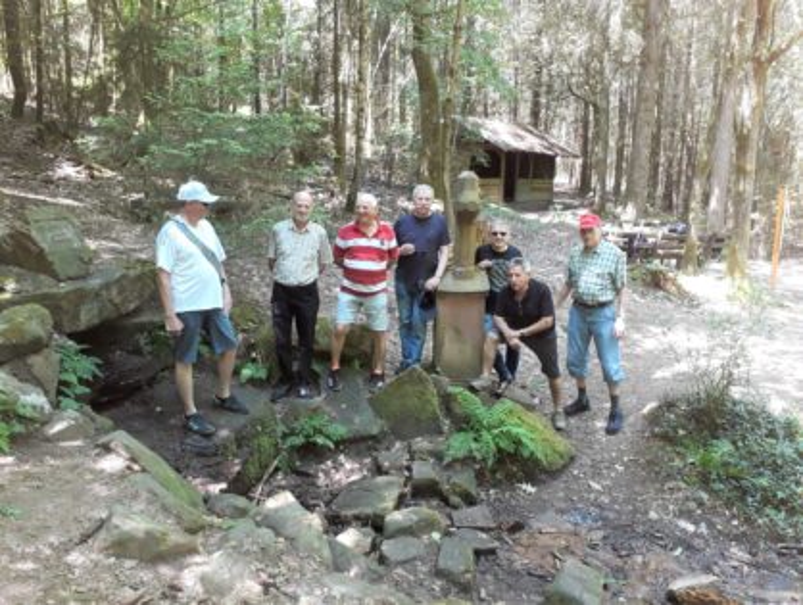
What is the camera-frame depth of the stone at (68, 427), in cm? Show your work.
Opposite edges: (40, 431), (93, 424)
True span across the view: about 33.4 cm
Span in pixels = sqrt((93 - 40)^2 + (431 - 424)^2) = 53 px
Focal length: about 630 px
Depth = focal length * true span / span in pixels = 630 * 33.4 / 53 = 397.0 cm
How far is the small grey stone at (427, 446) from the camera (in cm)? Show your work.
Opposite edges: (408, 447), (445, 447)
True span across the view: about 28.9 cm
Span in pixels = 445 - 408 = 37 px
Depth = focal length * true span / span in pixels = 630 * 28.9 / 37 = 492.1 cm
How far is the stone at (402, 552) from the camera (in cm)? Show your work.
Opposite edges: (379, 554), (425, 544)
True span across the view: about 25.2 cm
Span in pixels = sqrt((425 - 379)^2 + (554 - 544)^2) = 47 px
Depth = focal length * true span / span in pixels = 630 * 25.2 / 47 = 337.8 cm
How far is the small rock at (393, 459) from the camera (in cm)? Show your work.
Opposite edges: (373, 458), (409, 458)
True span across the view: about 25.3 cm
Span in pixels = 409 - 373 = 36 px
Depth = focal length * true span / span in pixels = 630 * 25.3 / 36 = 442.8 cm
